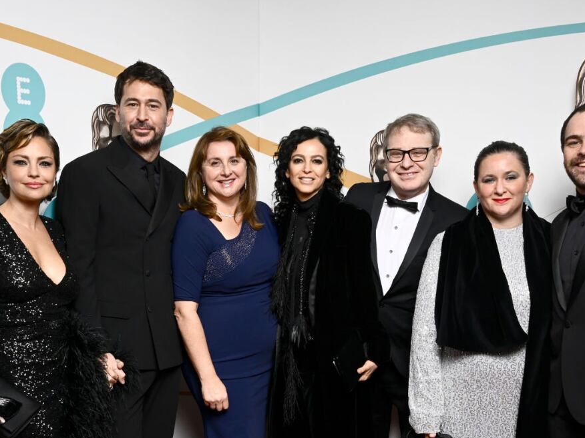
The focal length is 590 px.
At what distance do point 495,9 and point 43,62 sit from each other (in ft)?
8.40

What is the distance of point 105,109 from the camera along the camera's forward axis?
10.7 feet

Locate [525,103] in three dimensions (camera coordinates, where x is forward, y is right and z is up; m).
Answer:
(3.39, 1.37, 0.68)

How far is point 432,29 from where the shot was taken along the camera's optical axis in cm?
370

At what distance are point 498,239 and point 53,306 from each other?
1761 mm

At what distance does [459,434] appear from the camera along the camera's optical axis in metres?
2.29

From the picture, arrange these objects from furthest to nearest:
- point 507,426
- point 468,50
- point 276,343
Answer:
point 468,50
point 276,343
point 507,426

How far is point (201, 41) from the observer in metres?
3.98

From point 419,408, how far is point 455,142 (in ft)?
6.09

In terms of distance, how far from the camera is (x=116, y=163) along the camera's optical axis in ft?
8.61

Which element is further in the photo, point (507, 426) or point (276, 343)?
point (276, 343)

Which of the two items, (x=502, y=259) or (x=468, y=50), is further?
(x=468, y=50)

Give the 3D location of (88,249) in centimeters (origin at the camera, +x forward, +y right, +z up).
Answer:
(248, -84, -13)

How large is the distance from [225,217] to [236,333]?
1.70ft

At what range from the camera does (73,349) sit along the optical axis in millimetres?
2249

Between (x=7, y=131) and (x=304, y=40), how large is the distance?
2.45 m

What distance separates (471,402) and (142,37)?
273cm

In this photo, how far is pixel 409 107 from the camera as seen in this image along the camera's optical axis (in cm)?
380

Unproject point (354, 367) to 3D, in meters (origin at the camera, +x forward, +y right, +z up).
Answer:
(2.50, 0.26, -0.63)

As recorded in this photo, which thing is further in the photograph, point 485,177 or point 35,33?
point 35,33

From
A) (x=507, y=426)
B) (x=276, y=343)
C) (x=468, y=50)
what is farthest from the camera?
(x=468, y=50)

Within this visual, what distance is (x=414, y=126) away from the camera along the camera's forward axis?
2812 millimetres

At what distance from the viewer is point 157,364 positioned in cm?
263
